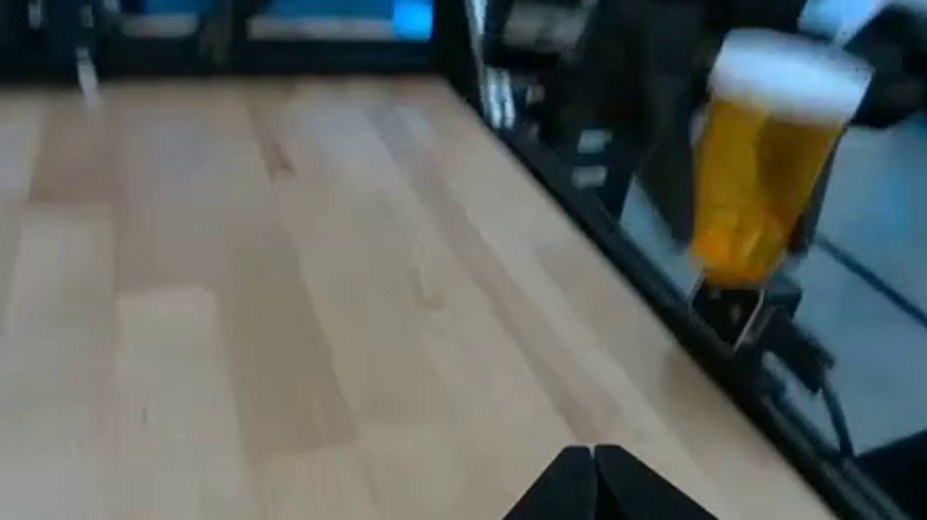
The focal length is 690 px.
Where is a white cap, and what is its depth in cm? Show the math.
Position in the image: (783, 71)
Opposite edges: (718, 55), (862, 95)
Size in pixels = √((862 − 718)² + (95 − 55)²) = 149 px
Real size ≈ 4.6 cm
Distance = focal length × real size ÷ size in pixels = 690 × 4.6 ÷ 149 = 21.3 cm
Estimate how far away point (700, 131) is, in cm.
23.3
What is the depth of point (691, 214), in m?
0.236
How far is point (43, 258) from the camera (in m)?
0.366
